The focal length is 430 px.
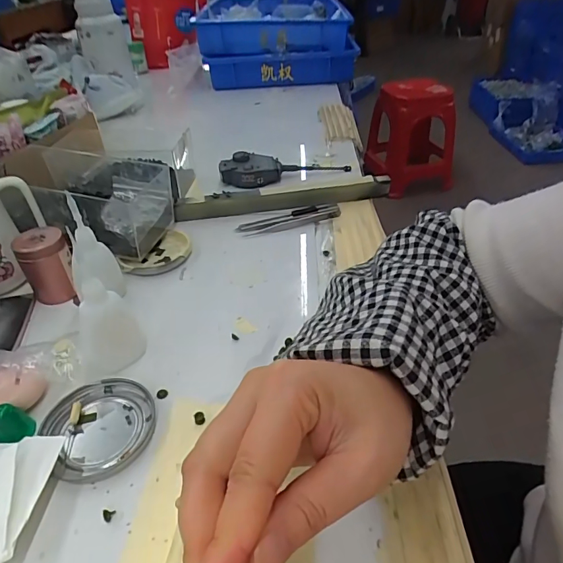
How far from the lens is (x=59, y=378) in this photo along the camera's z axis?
0.328 meters

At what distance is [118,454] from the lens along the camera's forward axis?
296 millimetres

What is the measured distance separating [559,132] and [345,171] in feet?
7.808

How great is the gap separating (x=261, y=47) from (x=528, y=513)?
99.4cm

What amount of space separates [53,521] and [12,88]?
0.686 meters

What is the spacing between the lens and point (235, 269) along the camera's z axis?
0.460 m

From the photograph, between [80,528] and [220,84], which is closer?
[80,528]

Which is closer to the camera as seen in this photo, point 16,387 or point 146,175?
point 16,387

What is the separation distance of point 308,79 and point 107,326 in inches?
35.31

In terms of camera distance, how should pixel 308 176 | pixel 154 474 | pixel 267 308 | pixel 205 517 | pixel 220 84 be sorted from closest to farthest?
pixel 205 517 → pixel 154 474 → pixel 267 308 → pixel 308 176 → pixel 220 84

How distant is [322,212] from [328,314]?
0.263 meters

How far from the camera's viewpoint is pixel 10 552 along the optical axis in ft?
0.764

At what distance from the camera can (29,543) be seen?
9.85 inches

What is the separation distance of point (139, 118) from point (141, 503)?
35.01 inches

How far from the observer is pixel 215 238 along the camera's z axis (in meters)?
0.506

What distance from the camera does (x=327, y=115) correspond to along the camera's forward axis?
0.853m

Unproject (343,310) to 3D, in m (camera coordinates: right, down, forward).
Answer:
(0.040, 0.019, 0.280)

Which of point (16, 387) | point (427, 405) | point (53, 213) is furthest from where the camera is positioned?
point (53, 213)

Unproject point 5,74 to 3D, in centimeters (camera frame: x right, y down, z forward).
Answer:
(-42.4, -31.7, 66.2)

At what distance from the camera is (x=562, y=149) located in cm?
240.6

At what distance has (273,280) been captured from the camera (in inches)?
17.48

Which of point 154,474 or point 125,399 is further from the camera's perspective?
point 125,399

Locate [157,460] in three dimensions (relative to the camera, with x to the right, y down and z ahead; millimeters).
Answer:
(-84, 121, 292)
